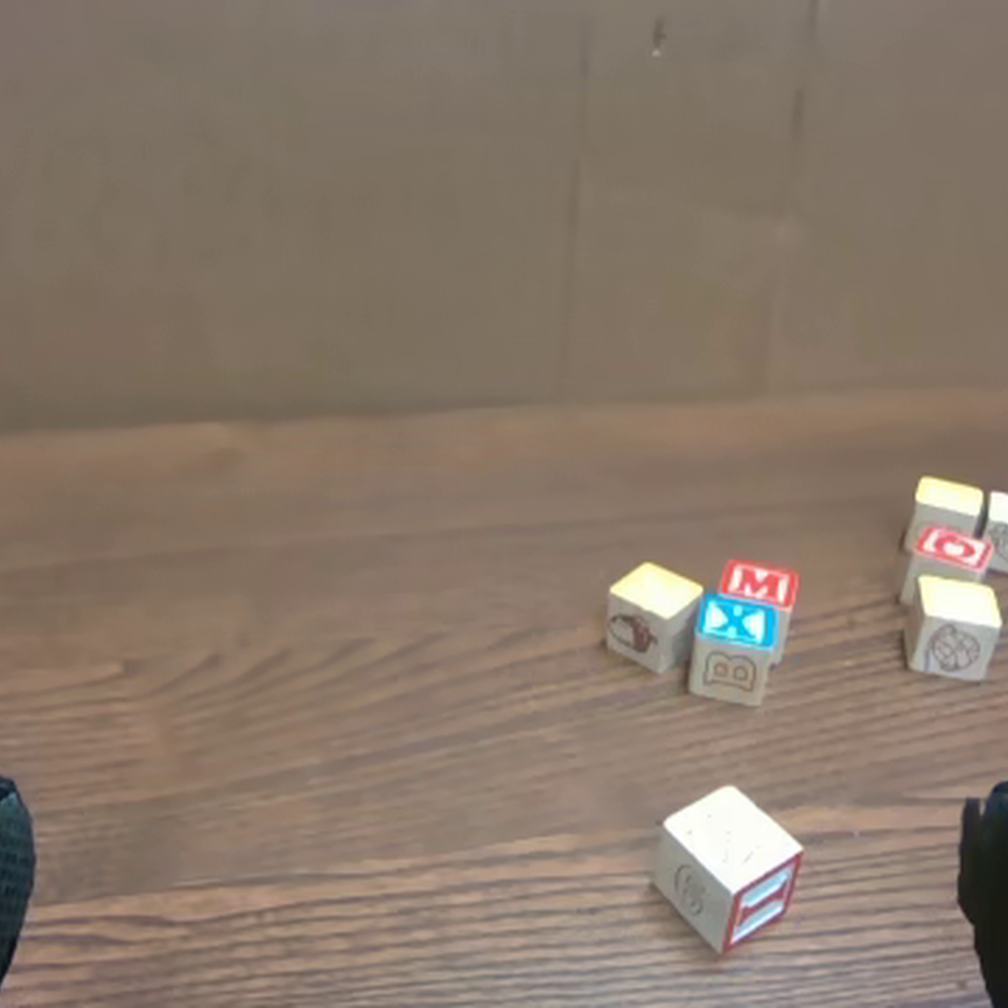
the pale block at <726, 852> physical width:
4.6 cm
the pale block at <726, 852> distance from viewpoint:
26.8 cm
